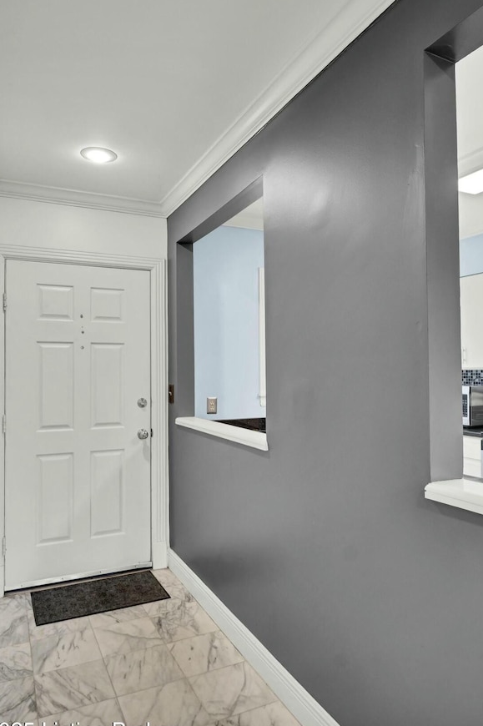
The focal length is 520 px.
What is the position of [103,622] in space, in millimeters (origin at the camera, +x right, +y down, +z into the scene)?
(-700, 1309, 2629)

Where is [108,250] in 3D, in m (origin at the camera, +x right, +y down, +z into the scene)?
(-0.83, -0.70, 3.27)

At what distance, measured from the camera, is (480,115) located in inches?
94.7

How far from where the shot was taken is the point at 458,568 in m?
1.26

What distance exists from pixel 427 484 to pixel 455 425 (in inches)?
6.8

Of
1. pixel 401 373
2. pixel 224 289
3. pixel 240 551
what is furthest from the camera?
pixel 224 289

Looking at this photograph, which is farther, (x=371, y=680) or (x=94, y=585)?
(x=94, y=585)

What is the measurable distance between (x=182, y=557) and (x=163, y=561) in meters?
0.26

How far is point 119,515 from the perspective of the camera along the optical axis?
327 centimetres

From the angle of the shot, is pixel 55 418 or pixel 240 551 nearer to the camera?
pixel 240 551

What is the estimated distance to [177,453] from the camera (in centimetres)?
325

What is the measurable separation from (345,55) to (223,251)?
2.14m

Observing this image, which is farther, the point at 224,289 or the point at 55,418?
the point at 224,289

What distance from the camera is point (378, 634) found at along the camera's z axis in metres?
1.51

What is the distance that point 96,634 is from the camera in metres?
2.50

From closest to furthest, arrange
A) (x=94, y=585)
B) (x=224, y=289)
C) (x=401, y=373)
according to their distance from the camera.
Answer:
(x=401, y=373) → (x=94, y=585) → (x=224, y=289)

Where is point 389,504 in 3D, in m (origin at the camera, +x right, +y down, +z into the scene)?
(0.42, 0.40, 1.48)

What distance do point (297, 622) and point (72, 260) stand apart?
2.35 metres

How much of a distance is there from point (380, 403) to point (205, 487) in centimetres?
153

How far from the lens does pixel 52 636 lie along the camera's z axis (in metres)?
2.48

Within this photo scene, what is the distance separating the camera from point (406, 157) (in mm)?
1432

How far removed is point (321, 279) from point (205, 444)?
4.32 feet

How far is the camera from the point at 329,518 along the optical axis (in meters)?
1.75
